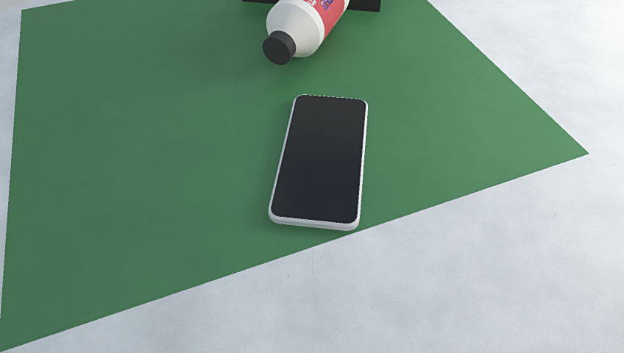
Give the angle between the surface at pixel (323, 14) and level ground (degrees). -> 60
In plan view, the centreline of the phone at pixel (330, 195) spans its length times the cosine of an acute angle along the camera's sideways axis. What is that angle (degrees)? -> 83
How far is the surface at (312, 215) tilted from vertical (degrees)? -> 90
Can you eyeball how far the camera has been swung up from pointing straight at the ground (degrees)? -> 39
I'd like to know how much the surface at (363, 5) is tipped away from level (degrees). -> 90
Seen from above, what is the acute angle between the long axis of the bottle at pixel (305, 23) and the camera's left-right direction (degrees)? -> 66
